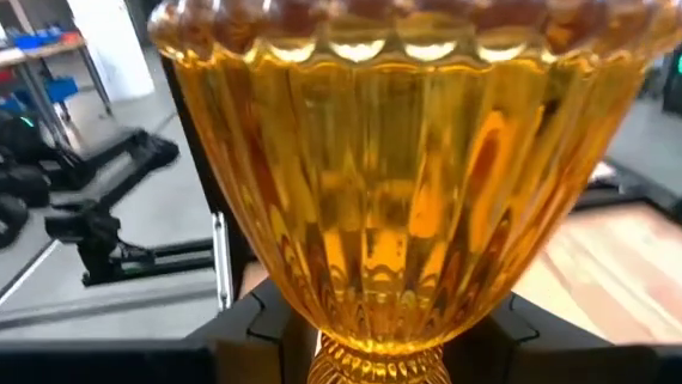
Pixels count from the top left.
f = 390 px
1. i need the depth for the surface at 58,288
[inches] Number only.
81.9
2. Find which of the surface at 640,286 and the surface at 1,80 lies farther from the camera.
surface at 1,80
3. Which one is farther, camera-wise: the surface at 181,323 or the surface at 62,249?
surface at 62,249
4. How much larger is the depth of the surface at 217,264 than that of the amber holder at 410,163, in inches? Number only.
22.3
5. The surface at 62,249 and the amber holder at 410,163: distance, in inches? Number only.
118.4
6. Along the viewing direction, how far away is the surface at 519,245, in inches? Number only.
2.5
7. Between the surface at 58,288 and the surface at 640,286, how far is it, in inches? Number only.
99.6
